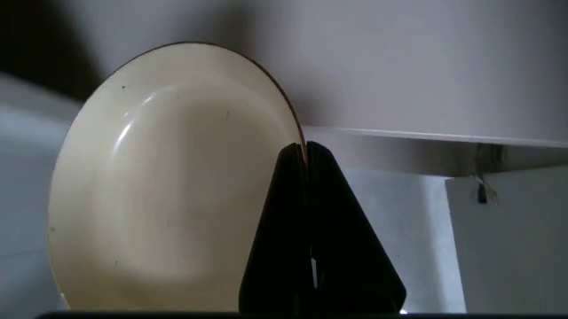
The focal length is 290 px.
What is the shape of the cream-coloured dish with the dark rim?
Round
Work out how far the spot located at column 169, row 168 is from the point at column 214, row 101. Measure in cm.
4.9 cm
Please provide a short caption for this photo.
Cream dish beside gripper fingers
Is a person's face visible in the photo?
No
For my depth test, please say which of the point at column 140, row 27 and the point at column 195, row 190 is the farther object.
the point at column 140, row 27
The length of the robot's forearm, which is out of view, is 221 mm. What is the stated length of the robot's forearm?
221 mm
